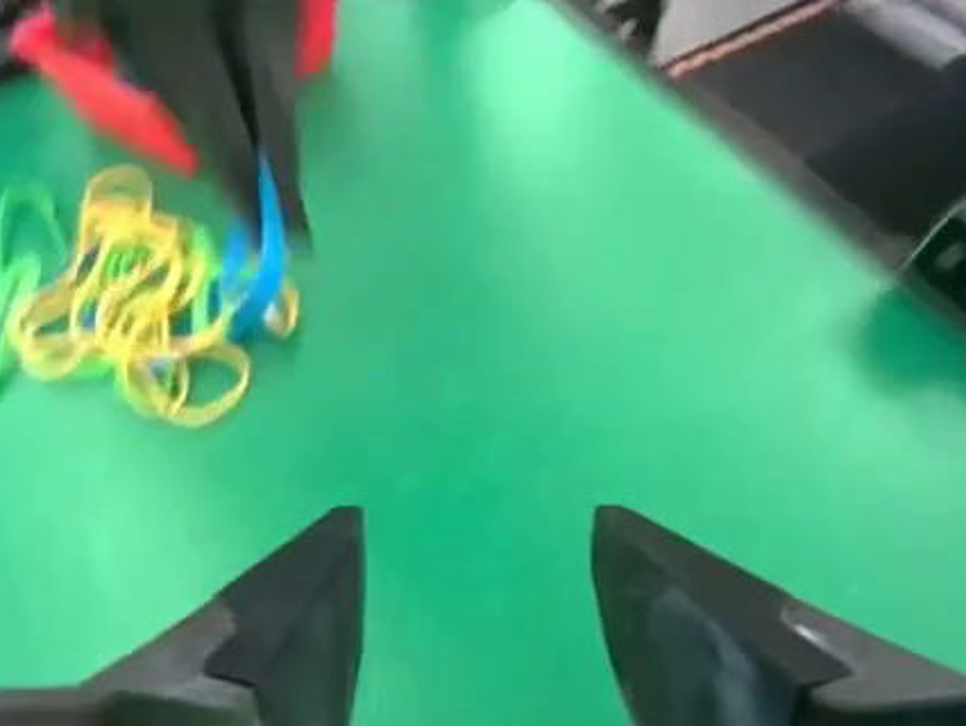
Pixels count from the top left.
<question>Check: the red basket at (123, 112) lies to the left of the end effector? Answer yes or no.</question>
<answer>yes</answer>
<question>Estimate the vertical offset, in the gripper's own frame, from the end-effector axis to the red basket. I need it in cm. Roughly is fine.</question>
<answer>Go 7 cm up.</answer>
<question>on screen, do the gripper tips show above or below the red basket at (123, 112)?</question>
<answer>The gripper tips appear below the red basket at (123, 112) in the image.</answer>
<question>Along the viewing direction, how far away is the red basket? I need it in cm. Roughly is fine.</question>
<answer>Roughly 38 cm.</answer>
